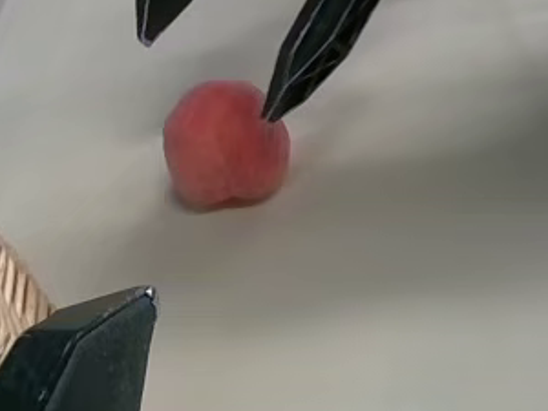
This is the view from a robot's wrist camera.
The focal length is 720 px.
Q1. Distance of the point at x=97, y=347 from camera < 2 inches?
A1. no

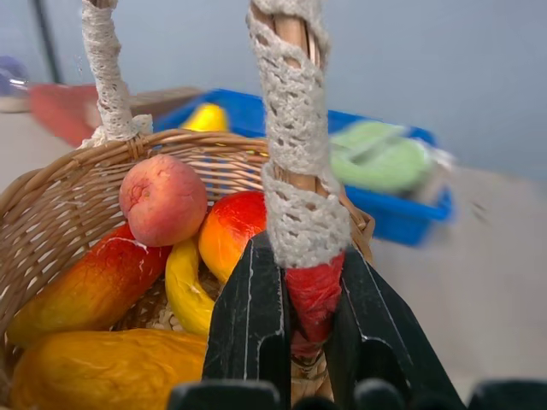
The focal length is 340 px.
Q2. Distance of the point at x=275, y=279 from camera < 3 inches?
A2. yes

